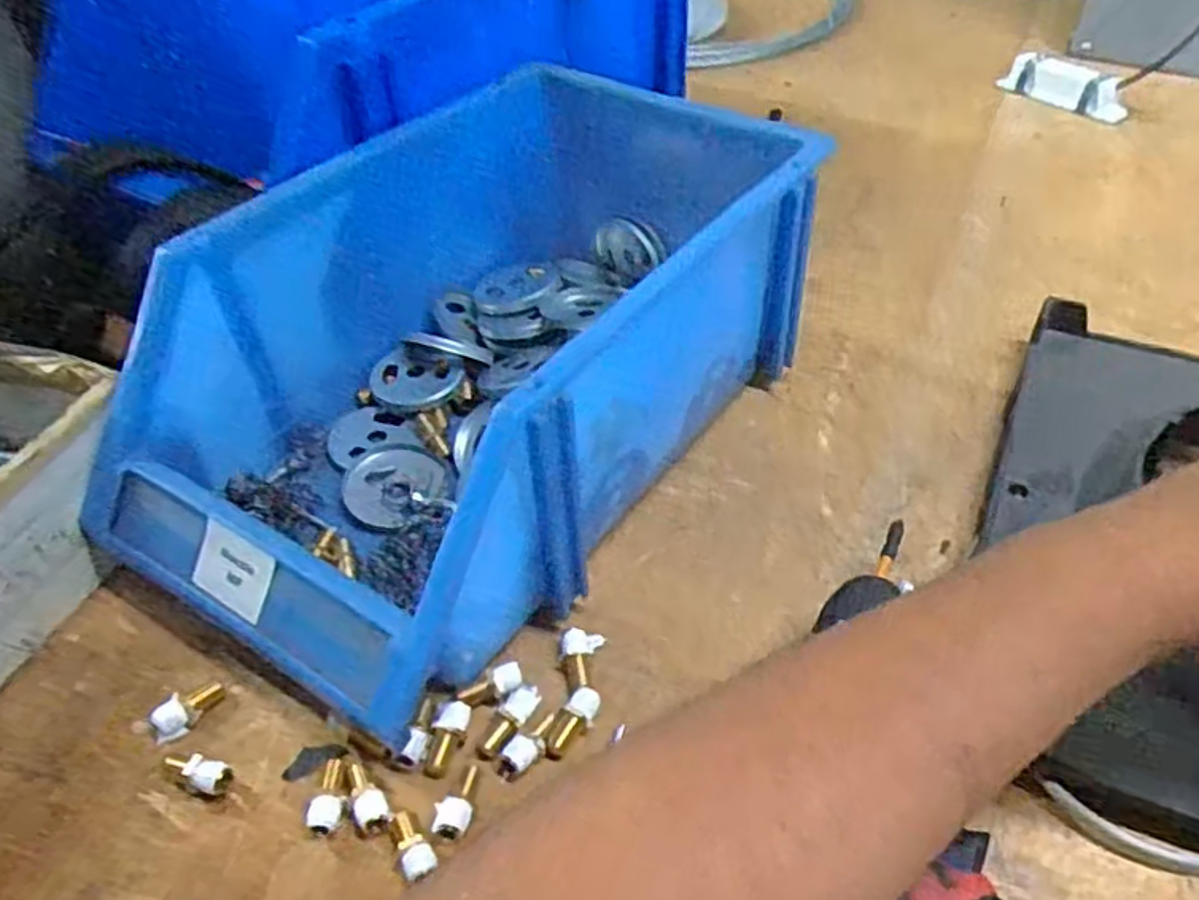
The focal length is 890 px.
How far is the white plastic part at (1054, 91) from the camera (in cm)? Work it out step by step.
Edge pixels: (1004, 75), (1128, 114)
Actual span ~ 11.5 cm
Span in the image = sqrt((1128 - 1004)**2 + (114 - 75)**2) = 130 px
Depth = focal length * actual span / span in the image = 890 * 11.5 / 130 = 78.7 cm
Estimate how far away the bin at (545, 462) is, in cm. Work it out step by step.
Edge pixels: (818, 131), (305, 693)
Actual span ~ 37.0 cm
Span in the image = sqrt((818 - 305)**2 + (693 - 131)**2) = 761 px
Depth = focal length * actual span / span in the image = 890 * 37.0 / 761 = 43.3 cm
